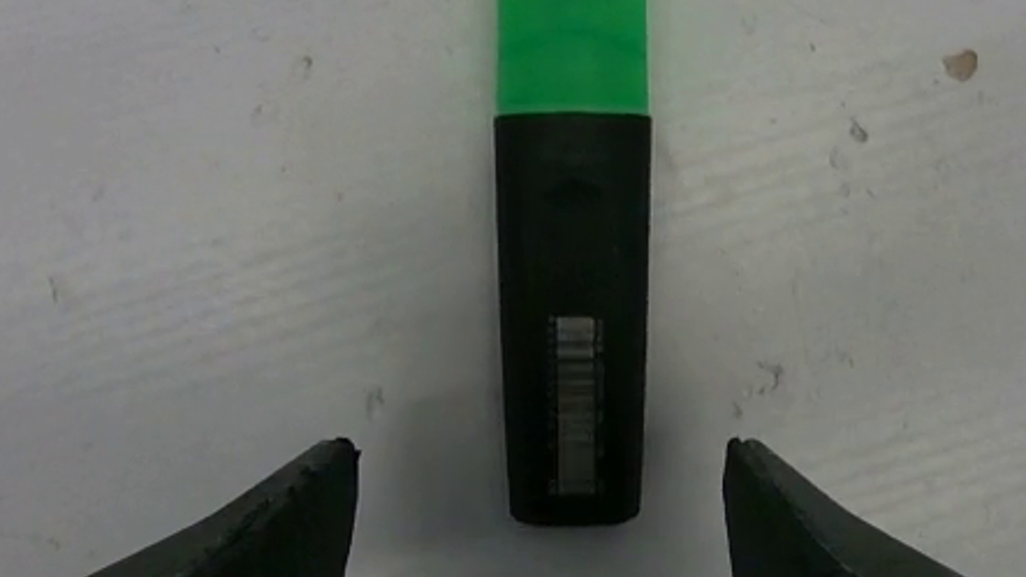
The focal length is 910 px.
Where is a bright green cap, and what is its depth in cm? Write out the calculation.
Location: (570, 49)
Opposite edges: (499, 17), (645, 17)
Apparent size = 645 − 499 = 146 px
True size ≈ 2.5 cm
Distance = focal length × true size ÷ apparent size = 910 × 2.5 ÷ 146 = 15.6 cm
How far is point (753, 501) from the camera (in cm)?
12.0
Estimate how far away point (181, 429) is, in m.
0.167
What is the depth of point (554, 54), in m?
0.151
